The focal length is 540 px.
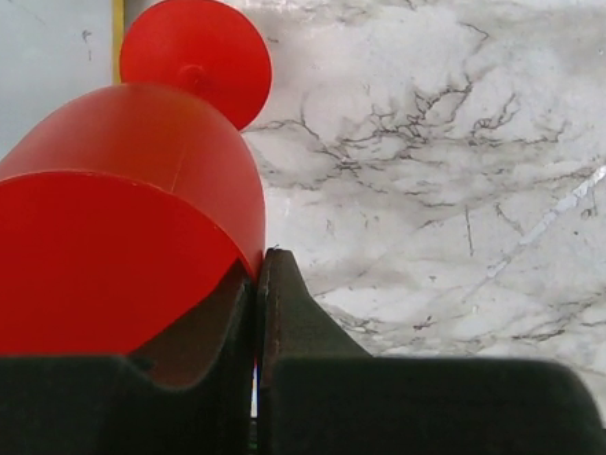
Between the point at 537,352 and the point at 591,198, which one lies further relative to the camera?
the point at 537,352

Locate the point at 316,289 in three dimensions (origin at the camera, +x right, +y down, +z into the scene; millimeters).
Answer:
(9, 39, 351)

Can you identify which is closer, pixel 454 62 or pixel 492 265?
pixel 454 62

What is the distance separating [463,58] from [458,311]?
0.502ft

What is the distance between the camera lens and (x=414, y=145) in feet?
1.010

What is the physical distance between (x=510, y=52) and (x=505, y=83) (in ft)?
0.052

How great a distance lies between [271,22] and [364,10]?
0.052 meters

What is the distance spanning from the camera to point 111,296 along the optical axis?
0.125 m

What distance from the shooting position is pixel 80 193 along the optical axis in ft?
0.366

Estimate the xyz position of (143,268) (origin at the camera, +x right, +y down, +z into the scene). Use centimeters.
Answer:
(-3.6, 0.9, 12.2)

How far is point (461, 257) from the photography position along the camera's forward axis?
1.075ft

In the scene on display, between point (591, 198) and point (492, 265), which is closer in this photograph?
point (591, 198)

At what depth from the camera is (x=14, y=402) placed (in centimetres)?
3.2

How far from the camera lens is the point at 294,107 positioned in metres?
0.311

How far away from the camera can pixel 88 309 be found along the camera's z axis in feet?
0.415

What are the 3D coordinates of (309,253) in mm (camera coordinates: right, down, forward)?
(4, 16, 342)

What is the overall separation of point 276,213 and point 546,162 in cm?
15.8

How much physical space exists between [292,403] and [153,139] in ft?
0.341

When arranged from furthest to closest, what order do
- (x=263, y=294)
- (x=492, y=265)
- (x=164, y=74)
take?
(x=492, y=265)
(x=164, y=74)
(x=263, y=294)

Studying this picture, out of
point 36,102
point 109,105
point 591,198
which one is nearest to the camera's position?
point 109,105

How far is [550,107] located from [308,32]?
138 millimetres

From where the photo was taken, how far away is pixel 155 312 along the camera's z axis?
0.129 m

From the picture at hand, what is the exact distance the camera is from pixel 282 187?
12.97 inches
